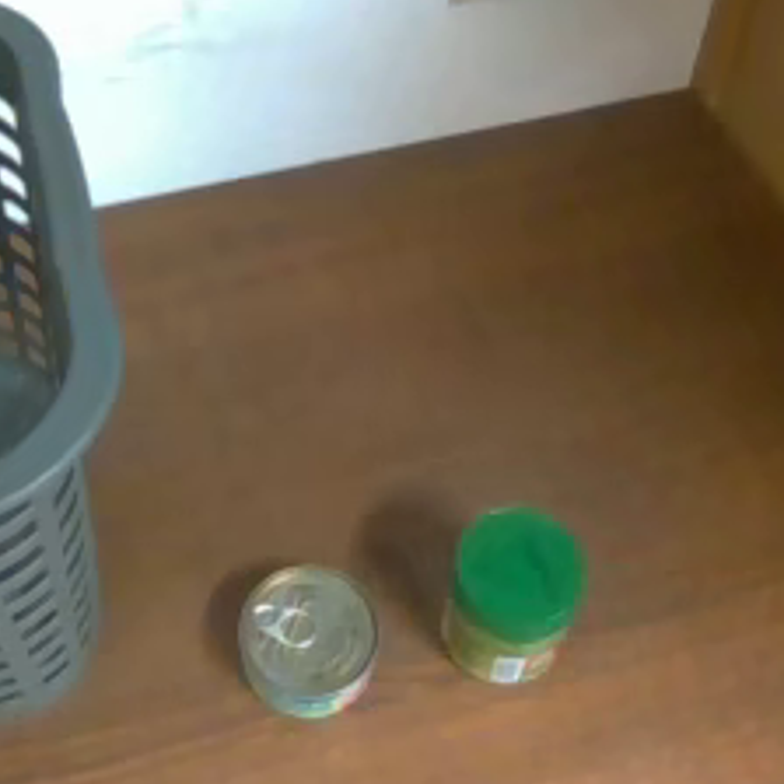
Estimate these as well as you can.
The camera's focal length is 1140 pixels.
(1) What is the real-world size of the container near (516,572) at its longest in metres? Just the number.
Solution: 0.095
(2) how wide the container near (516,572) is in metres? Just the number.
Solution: 0.062
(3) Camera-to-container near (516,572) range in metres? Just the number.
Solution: 0.575
